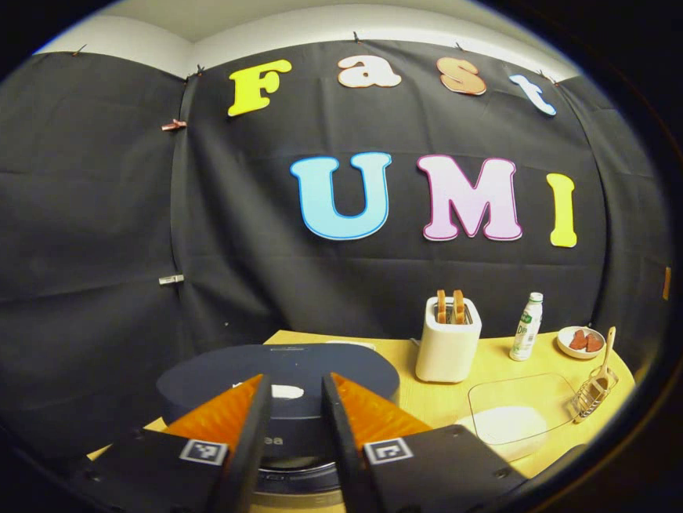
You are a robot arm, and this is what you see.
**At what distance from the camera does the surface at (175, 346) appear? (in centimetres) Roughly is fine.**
77

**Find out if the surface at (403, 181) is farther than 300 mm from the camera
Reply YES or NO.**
YES

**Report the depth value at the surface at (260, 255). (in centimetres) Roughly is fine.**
82

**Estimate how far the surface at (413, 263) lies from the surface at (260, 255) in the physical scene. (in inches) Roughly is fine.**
20

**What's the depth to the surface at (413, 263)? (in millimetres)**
787

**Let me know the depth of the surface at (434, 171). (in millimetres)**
738

